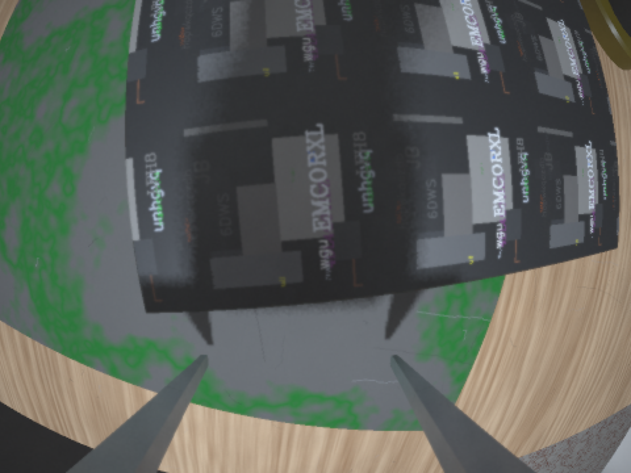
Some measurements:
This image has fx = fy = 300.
the box seen at (360, 147) depth from viewpoint	8.4 centimeters
pixel (460, 392) ↔ the box seen at (360, 147) distance	13.9 centimeters
depth at pixel (494, 432)	14.8 centimeters
pixel (80, 122) z-depth	10.2 centimeters
